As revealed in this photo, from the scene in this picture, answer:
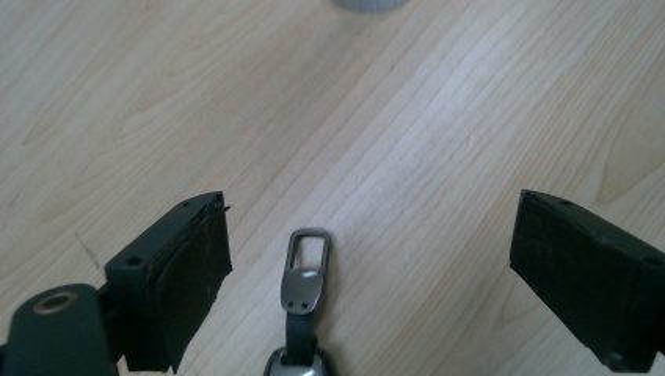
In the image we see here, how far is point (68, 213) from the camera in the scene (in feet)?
0.698

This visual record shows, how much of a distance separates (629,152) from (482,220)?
0.073 metres

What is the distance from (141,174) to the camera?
207 mm

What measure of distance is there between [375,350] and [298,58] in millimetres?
164

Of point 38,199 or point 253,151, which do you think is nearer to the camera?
point 253,151

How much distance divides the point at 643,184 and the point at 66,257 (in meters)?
0.313

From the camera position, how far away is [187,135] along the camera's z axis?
0.674ft

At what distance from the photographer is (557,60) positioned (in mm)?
170

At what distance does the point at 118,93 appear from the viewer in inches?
8.72

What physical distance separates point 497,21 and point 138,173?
0.223 meters

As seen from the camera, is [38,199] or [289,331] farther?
[38,199]

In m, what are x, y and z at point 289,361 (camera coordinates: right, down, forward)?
(-0.020, 0.079, 0.154)

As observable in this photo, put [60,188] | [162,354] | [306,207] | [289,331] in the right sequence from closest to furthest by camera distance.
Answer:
[162,354], [289,331], [306,207], [60,188]

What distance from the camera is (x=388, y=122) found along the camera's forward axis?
0.182 meters

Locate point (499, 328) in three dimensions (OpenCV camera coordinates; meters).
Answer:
(0.076, 0.064, 0.155)

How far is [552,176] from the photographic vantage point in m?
0.161

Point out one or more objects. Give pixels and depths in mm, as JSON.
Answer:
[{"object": "small metal clip", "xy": [306, 274], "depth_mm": 165}]

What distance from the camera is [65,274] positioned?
0.206 meters
